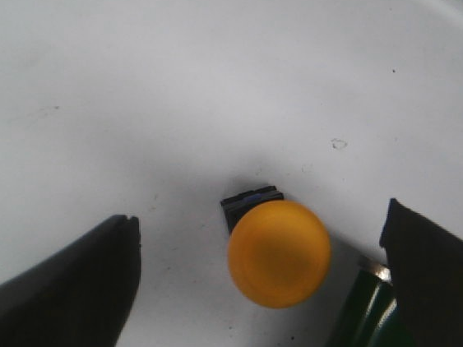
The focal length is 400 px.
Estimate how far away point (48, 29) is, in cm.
21.1
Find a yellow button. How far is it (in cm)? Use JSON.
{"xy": [279, 243], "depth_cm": 14.8}
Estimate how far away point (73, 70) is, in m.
0.21
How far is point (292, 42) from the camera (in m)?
0.23
